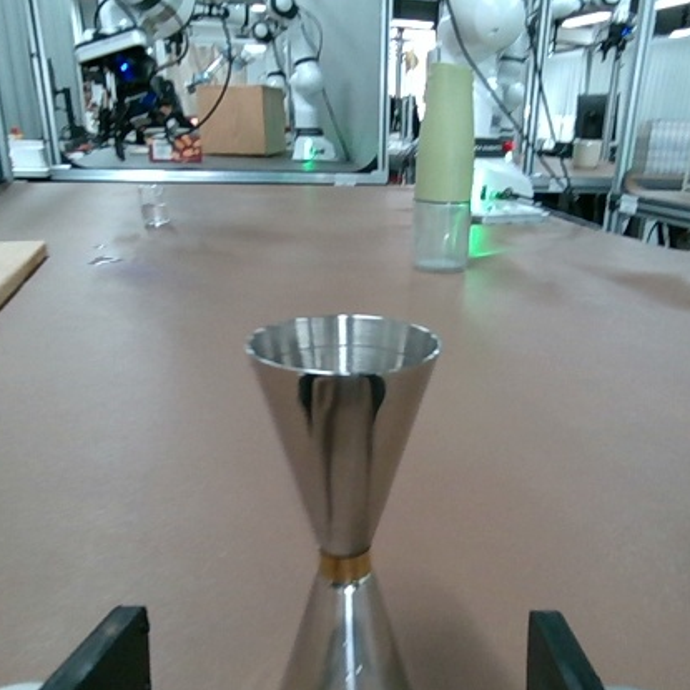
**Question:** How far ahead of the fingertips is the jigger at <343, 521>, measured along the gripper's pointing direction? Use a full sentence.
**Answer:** The along-axis distance from the fingertips to the jigger at <343, 521> works out to 0.8 cm.

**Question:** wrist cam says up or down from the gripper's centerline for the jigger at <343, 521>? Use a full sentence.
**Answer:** In the wrist camera image, pointing straight at the jigger at <343, 521> requires the gripper to move up.

